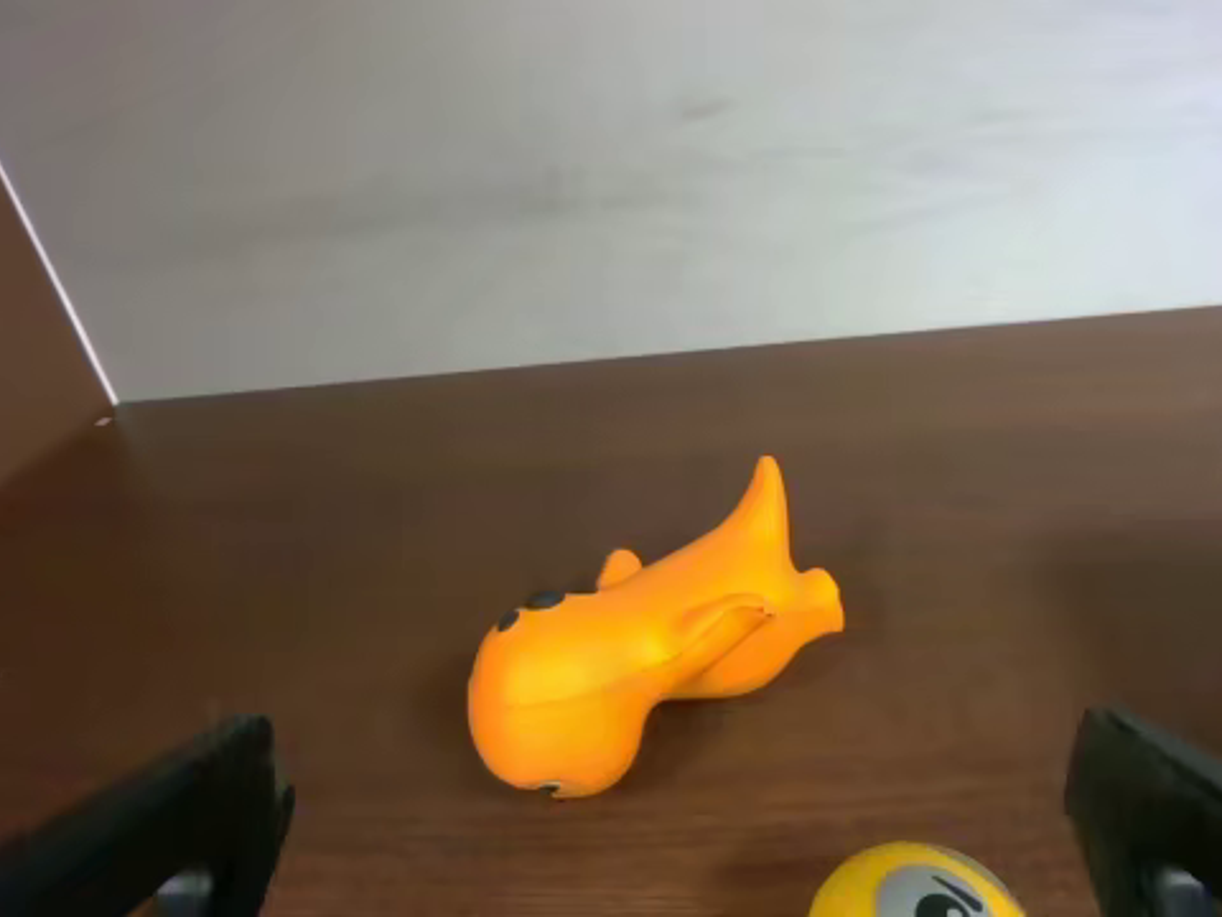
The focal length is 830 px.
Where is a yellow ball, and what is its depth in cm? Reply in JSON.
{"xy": [905, 880], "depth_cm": 19.4}
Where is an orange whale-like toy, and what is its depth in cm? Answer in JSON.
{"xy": [691, 625], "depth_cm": 28.2}
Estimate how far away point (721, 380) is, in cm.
58.1
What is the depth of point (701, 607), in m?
0.285
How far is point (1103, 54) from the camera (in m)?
0.512
